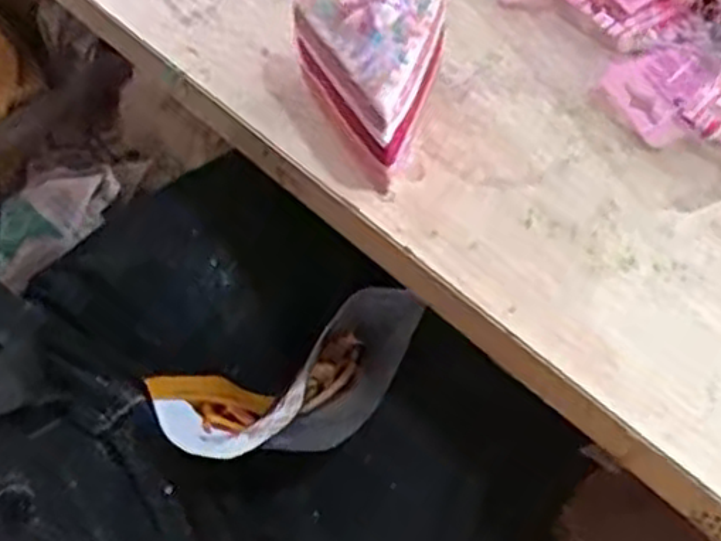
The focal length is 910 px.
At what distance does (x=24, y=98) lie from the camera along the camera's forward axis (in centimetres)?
144.2

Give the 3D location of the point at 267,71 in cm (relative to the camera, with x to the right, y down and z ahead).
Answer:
(-4.4, -9.4, 44.4)

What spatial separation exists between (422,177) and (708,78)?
0.435ft

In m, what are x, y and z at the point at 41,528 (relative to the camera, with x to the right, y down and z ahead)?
(-0.128, 0.104, 0.359)

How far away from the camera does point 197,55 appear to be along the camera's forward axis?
0.454 metres

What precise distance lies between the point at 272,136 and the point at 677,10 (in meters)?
0.201

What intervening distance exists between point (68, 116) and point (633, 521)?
1.018 metres

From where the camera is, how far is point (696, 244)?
0.363 meters

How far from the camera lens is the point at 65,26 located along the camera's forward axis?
1480 mm

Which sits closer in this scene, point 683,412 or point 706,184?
point 683,412

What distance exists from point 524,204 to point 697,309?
8.1 centimetres

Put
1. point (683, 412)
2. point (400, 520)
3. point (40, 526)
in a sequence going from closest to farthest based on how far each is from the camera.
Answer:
point (683, 412), point (40, 526), point (400, 520)

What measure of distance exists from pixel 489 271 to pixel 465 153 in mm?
69

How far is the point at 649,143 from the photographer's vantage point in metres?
0.399

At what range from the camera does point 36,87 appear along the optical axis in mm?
1444

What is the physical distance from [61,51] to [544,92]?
47.53 inches

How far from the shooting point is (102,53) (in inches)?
56.94

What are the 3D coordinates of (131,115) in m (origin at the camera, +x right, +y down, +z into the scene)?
(-0.345, -0.231, 1.399)

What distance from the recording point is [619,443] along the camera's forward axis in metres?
0.322

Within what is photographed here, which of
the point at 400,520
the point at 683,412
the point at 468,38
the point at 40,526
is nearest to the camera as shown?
the point at 683,412

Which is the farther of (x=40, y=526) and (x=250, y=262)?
(x=250, y=262)

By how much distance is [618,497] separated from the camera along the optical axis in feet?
3.079

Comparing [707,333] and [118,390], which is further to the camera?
[118,390]
